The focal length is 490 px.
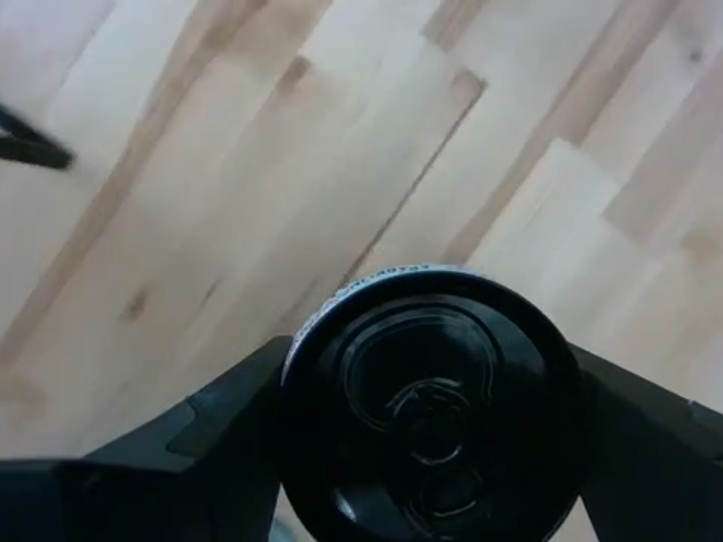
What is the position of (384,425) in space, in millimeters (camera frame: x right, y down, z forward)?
(4, 26, 83)

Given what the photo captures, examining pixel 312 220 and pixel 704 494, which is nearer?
pixel 704 494

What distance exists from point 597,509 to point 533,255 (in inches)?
7.30

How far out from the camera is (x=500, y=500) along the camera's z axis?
82mm

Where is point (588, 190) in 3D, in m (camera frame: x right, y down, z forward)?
(0.119, -0.042, 0.252)

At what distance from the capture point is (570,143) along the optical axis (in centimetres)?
25.1

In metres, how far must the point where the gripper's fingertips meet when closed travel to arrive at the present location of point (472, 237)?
0.157

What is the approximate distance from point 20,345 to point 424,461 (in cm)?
26.3

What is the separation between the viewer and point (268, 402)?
8.2cm

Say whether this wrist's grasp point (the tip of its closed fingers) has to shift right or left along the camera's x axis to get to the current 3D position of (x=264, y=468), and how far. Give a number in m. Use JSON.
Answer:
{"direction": "left", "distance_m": 0.030}

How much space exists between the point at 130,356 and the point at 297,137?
0.145m

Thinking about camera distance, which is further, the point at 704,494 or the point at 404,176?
the point at 404,176

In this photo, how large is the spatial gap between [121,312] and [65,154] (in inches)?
3.37

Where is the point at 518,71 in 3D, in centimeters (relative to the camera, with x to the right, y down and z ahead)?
(8.1, -10.3, 24.9)

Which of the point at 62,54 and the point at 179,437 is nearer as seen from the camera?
the point at 179,437

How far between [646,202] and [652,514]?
0.225m

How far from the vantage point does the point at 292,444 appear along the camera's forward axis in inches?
3.30

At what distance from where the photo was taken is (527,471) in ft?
0.272

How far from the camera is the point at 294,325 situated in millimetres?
259

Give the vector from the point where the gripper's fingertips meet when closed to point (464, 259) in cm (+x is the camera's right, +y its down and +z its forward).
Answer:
(4.1, -2.6, 14.6)

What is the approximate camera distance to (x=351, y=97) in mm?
250

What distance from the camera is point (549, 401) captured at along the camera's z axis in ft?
0.276

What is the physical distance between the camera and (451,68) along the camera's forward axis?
0.249 m

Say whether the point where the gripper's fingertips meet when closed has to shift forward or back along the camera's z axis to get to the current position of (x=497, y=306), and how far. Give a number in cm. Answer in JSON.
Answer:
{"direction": "back", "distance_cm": 2.6}

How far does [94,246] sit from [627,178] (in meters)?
0.282
